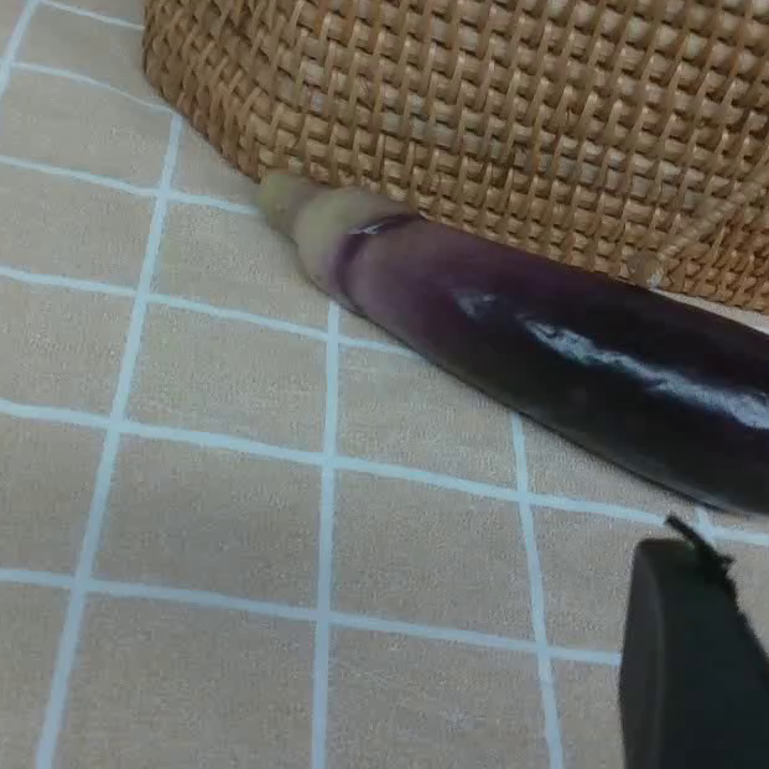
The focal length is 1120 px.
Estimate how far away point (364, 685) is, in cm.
21.7
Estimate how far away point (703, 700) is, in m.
0.08
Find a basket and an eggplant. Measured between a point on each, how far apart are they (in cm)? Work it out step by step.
Basket: pixel (566, 63), depth ≈ 27.4 cm
Eggplant: pixel (604, 374), depth ≈ 25.4 cm
Difference across the image ≈ 7.6 cm
Depth difference = 27.4 - 25.4 = 2.0 cm
Total distance = √(difference across the image² + depth difference²) = √(7.6² + 2.0²) = 7.9 cm
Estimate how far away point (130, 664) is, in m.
0.20
